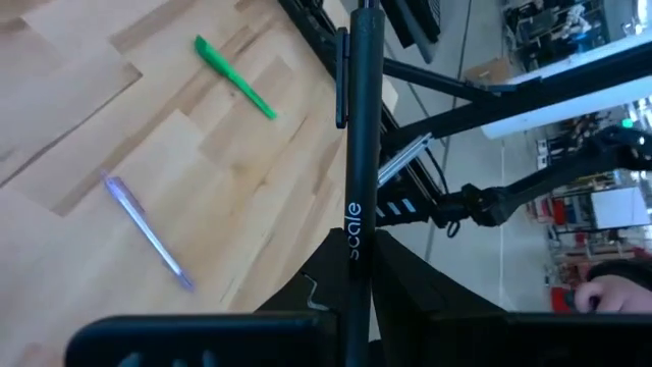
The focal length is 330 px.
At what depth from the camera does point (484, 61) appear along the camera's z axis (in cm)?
466.7

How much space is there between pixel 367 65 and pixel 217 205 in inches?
12.54

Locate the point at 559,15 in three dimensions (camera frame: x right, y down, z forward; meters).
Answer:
(3.205, -2.370, 4.527)

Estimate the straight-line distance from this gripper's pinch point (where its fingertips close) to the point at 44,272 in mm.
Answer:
274

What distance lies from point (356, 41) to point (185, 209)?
305 mm

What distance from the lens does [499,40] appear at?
16.968 ft

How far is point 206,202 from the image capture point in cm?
36.6

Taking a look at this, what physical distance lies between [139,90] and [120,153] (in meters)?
0.071

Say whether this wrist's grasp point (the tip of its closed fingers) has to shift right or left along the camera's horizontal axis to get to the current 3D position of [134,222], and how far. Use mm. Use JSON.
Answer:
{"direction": "left", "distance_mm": 191}

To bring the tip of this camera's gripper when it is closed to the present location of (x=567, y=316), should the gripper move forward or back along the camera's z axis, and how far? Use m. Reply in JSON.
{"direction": "back", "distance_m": 0.074}

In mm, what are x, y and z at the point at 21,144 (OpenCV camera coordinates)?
(-241, -33, 257)

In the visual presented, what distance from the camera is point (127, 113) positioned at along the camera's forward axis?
321mm

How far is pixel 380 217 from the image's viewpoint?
0.832m

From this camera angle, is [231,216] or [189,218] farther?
[231,216]

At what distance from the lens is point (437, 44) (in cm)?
85.7

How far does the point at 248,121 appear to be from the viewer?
432 mm

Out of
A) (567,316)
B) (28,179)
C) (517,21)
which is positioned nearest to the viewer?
(567,316)

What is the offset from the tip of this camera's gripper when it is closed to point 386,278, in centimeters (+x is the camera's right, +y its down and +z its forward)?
(0.3, 0.3, -3.2)

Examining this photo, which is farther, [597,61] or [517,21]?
[517,21]

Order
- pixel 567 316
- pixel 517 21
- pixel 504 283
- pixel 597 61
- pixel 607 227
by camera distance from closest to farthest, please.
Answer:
1. pixel 567 316
2. pixel 597 61
3. pixel 504 283
4. pixel 607 227
5. pixel 517 21

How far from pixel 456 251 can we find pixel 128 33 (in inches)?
113.80

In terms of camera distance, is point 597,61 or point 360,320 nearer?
point 360,320

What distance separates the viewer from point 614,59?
441 mm

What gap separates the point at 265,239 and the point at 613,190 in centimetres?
561.8

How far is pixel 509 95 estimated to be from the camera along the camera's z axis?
52.2cm

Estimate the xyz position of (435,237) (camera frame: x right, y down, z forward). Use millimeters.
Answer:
(832, 393, 2572)

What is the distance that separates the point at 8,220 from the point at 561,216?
5900 millimetres
